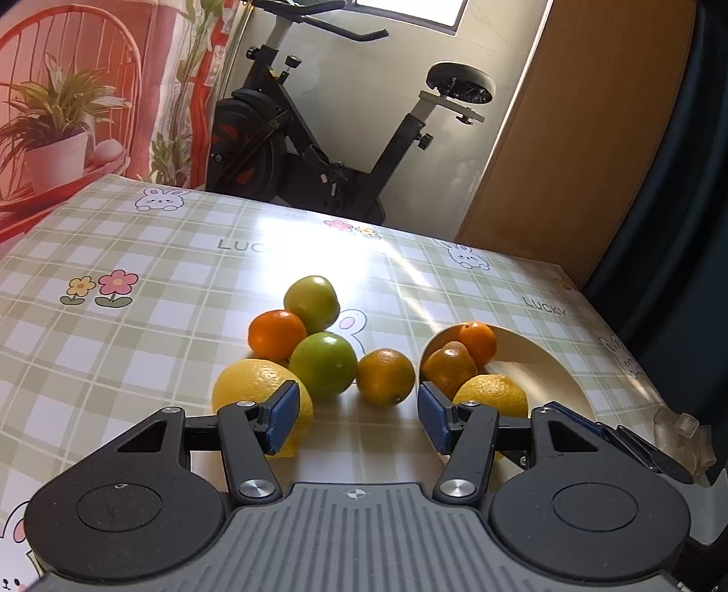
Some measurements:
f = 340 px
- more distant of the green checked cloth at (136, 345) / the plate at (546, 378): the plate
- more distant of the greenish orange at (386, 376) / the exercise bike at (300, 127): the exercise bike
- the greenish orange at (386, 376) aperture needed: 4 cm
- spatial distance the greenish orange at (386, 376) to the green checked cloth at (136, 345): 19 cm
